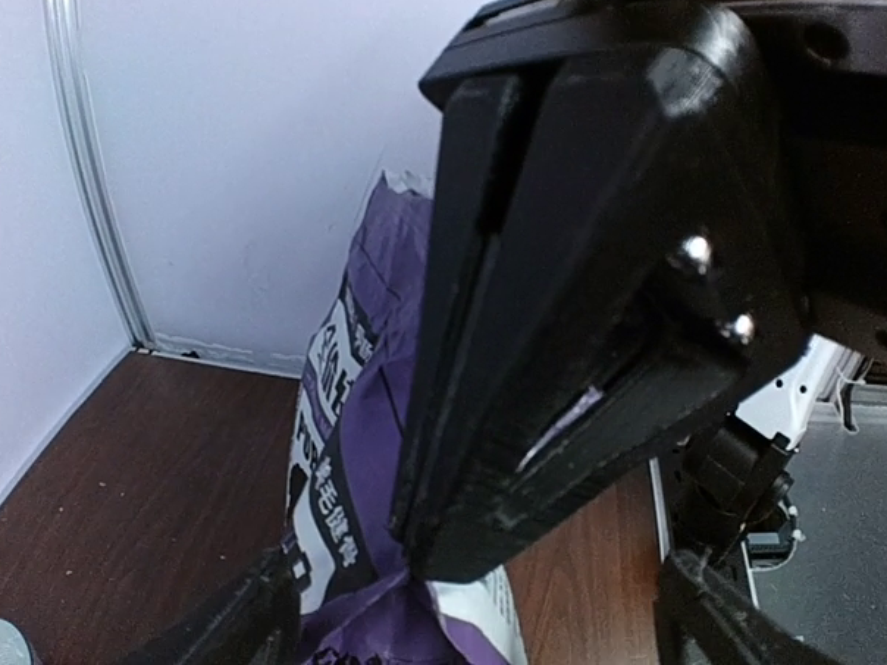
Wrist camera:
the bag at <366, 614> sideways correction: Left by 2.2 cm.
